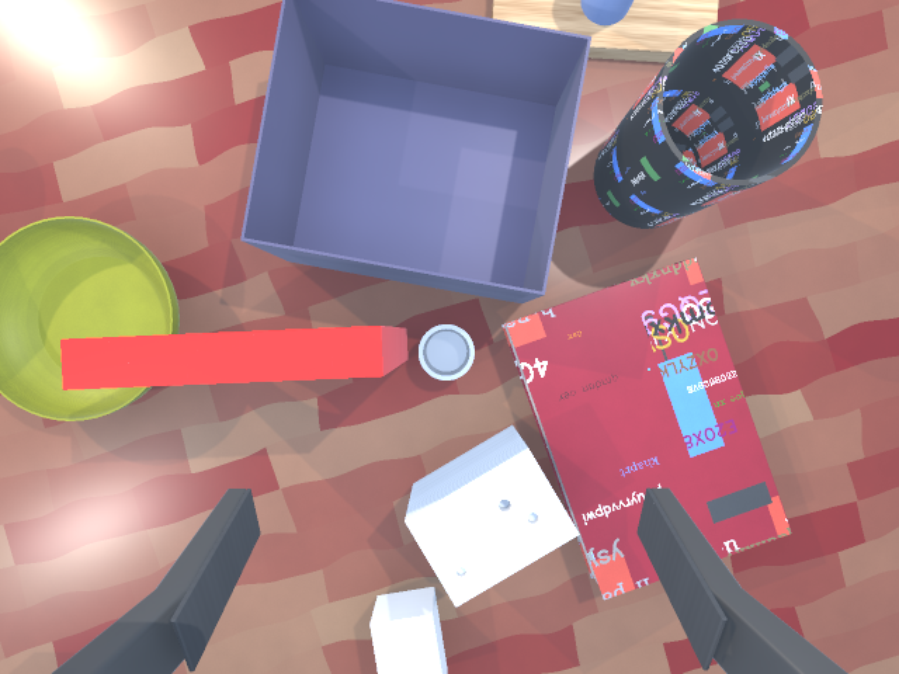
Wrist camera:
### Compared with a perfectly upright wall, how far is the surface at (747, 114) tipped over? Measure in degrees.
1 deg

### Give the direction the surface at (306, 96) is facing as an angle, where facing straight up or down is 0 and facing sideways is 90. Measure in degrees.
90 deg

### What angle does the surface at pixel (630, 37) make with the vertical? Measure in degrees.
90 deg

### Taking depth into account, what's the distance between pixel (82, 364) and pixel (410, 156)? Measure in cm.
21.1 centimeters

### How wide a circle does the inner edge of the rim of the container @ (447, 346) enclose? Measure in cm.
2.9 centimeters

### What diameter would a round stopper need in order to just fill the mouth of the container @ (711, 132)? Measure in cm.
6.9 centimeters

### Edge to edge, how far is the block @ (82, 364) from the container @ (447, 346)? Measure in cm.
0.8 centimeters

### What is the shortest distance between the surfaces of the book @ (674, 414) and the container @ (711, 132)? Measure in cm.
2.5 centimeters

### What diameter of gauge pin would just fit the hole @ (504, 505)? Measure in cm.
0.7 centimeters

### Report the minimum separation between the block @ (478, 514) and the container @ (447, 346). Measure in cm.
4.7 centimeters

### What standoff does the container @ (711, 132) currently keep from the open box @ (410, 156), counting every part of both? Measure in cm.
2.9 centimeters

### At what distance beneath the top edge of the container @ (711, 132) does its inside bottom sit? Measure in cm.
9.2 centimeters

